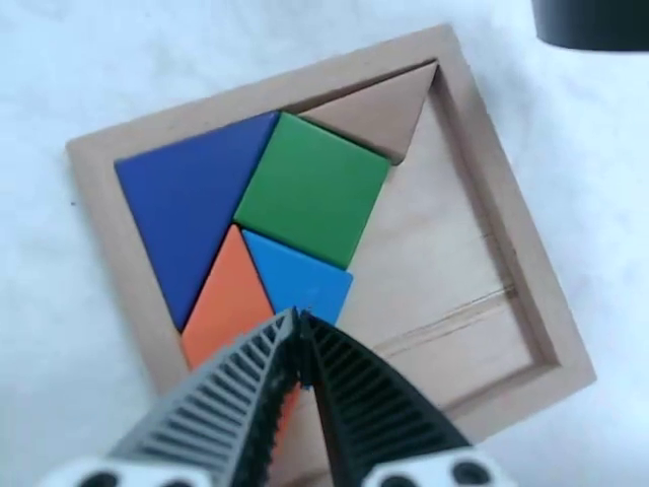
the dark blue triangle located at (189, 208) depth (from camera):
13.2 cm.
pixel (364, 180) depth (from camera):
14.0 cm.
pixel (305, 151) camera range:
13.9 cm.
